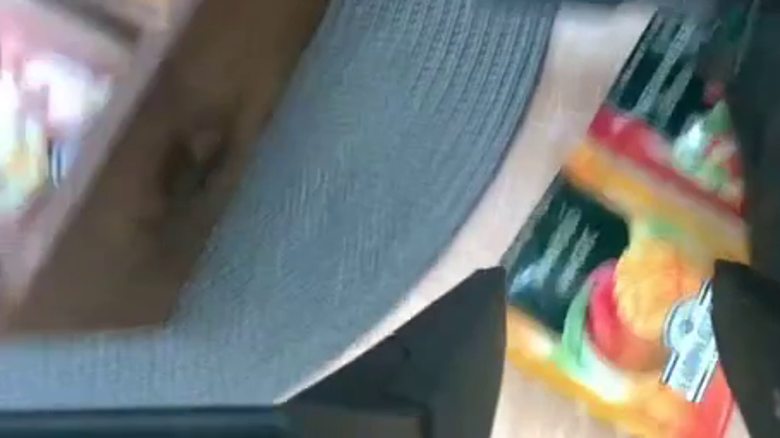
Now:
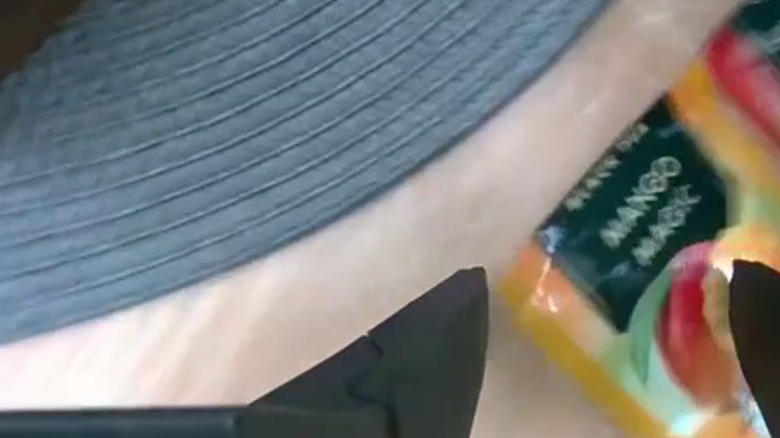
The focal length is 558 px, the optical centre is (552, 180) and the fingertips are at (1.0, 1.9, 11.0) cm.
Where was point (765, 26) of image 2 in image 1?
[631, 105]
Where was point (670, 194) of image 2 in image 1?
[579, 233]
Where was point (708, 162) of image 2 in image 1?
[608, 207]
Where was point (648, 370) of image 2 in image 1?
[582, 356]
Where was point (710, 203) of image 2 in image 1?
[613, 232]
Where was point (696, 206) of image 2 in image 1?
[599, 238]
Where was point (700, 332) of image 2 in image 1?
[617, 326]
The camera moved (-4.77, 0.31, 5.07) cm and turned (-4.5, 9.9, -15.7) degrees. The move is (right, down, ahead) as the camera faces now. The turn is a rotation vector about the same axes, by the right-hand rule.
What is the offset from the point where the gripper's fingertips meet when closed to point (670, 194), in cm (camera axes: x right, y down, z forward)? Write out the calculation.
Match in image 1: (579, 233)
Lens distortion: small
Without the rotation = (579, 233) rotated by (4.5, -9.9, 15.7) degrees = (474, 182)
Parallax in x = 474 − 670 = -196 px
Pixels from centre = 474 − 552 = -78 px
Depth = (focal length × move right − pixels from centre × move ahead) ÷ parallax = (558 × (-4.77) − (-78) × 5.07) ÷ (-196) = (-2661.66 − (-395.46)) ÷ (-196) = -2266.2 ÷ (-196) = 11.6 cm
Right of the camera = (x − centre x) × depth ÷ focal length = (670 − 552) × 11.6 ÷ 558 = 2.5 cm
Down from the camera = (y − centre y) × depth ÷ focal length = (194 − 180) × 11.6 ÷ 558 = 0.3 cm
From the fingertips = (right, down, depth) − fingertips = (2.5, 0.3, 11.6) − (1.0, 1.9, 11.0) = (1.5, -1.6, 0.6) cm
Is that point where the fingertips would close? maybe
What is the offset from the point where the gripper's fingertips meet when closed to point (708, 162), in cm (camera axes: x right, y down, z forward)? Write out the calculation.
Match in image 1: (608, 207)
Lens distortion: small
Without the rotation = (608, 207) rotated by (4.5, -9.9, 15.7) degrees = (509, 165)
Parallax in x = 509 − 708 = -199 px
Pixels from centre = 509 − 552 = -43 px
Depth = (focal length × move right − pixels from centre × move ahead) ÷ parallax = (558 × (-4.77) − (-43) × 5.07) ÷ (-199) = (-2661.66 − (-218.01)) ÷ (-199) = -2443.65 ÷ (-199) = 12.3 cm
Right of the camera = (x − centre x) × depth ÷ focal length = (708 − 552) × 12.3 ÷ 558 = 3.4 cm
Down from the camera = (y − centre y) × depth ÷ focal length = (162 − 180) × 12.3 ÷ 558 = -0.4 cm
From the fingertips = (right, down, depth) − fingertips = (3.4, -0.4, 12.3) − (1.0, 1.9, 11.0) = (2.4, -2.3, 1.3) cm
Is that point where the fingertips would close? no
